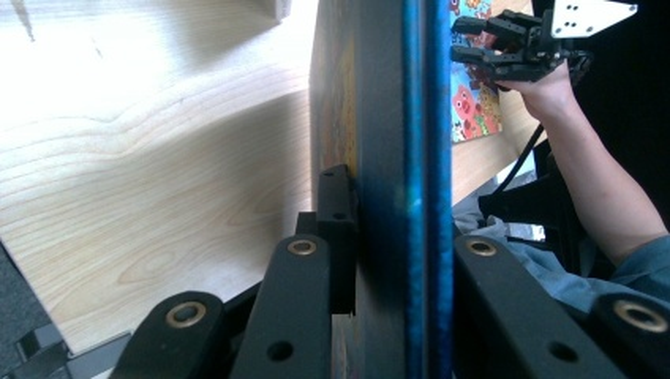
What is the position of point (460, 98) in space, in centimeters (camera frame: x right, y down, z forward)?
(18.2, -13.2, 49.6)

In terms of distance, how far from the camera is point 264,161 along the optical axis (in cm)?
34.1

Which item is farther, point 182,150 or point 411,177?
point 182,150

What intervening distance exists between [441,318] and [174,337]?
0.152 feet

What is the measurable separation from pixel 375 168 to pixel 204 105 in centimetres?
26.8

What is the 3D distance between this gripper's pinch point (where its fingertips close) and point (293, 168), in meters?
0.25

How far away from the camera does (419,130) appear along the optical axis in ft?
0.20

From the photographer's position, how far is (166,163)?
0.954 feet

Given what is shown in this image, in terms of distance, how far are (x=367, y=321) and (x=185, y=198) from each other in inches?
9.96

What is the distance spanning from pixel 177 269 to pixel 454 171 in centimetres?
39.2

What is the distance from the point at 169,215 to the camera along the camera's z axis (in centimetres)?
29.4

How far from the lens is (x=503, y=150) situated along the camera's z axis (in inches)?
22.96

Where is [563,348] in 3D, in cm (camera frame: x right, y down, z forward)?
(3.4, 2.3, 5.0)

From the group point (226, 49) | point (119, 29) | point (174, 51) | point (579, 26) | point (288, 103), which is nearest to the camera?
point (119, 29)

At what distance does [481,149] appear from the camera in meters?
0.55

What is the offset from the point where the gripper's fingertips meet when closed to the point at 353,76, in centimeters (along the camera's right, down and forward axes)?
(-0.4, -3.6, -0.9)

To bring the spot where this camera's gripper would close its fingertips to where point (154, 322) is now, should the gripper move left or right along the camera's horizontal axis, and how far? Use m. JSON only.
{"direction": "left", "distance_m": 0.041}

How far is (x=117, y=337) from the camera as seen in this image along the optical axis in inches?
10.80

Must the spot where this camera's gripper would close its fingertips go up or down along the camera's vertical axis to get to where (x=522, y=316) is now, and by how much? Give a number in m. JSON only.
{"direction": "down", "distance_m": 0.019}

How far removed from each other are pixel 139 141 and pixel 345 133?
22.2cm

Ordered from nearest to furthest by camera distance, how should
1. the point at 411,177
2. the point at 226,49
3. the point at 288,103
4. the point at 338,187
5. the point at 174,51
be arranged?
the point at 411,177, the point at 338,187, the point at 174,51, the point at 226,49, the point at 288,103

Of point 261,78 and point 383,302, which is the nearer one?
point 383,302

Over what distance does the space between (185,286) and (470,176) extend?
1.398 feet

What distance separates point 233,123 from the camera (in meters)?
0.32

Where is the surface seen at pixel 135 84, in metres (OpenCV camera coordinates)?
(-0.161, -0.085, 0.275)

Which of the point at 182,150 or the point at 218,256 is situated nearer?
the point at 182,150

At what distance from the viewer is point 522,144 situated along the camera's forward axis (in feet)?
2.02
